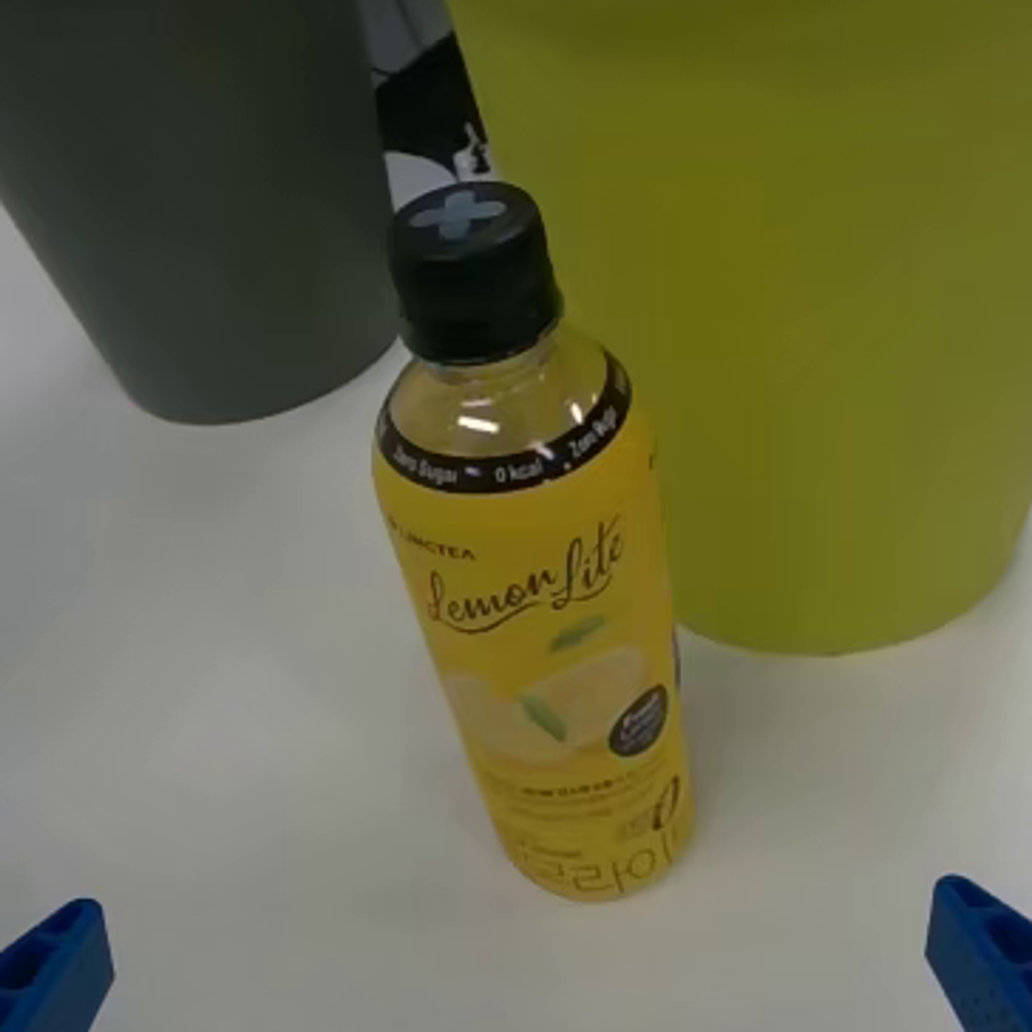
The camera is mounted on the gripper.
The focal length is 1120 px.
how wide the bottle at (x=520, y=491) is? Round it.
6 centimeters
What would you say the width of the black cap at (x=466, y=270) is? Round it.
3 centimeters
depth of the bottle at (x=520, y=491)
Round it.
22 centimeters
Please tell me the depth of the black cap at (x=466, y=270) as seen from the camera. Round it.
20 centimeters
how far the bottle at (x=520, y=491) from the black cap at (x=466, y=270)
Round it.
4 centimeters
